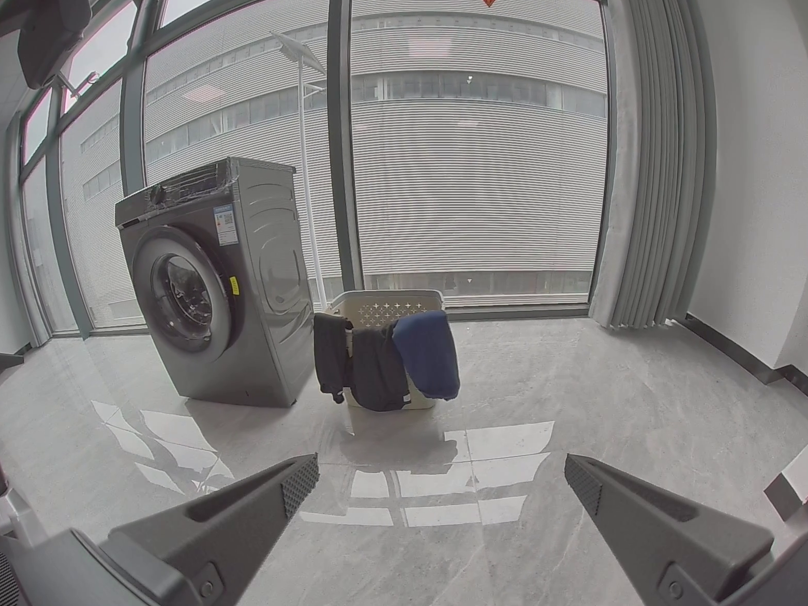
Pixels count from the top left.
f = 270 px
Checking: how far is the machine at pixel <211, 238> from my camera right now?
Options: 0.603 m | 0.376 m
0.603 m
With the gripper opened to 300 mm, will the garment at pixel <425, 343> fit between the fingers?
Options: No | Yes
Yes
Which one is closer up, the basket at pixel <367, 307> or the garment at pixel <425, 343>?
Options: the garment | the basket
the garment
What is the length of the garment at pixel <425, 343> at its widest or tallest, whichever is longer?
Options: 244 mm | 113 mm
244 mm
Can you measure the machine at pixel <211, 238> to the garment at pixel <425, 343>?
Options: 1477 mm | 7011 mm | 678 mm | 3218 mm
678 mm
